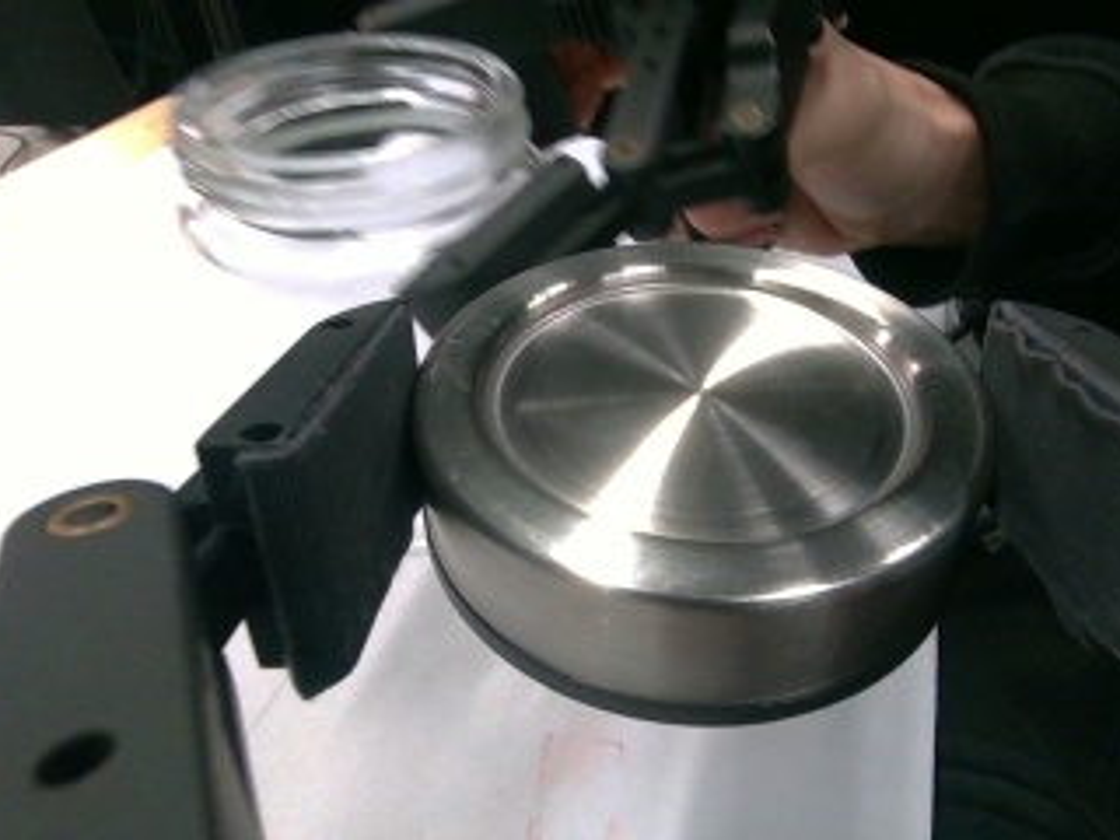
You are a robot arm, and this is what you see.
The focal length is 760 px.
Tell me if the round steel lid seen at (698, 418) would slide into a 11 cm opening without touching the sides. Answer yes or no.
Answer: yes
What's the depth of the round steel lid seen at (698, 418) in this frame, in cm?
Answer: 10.3 cm
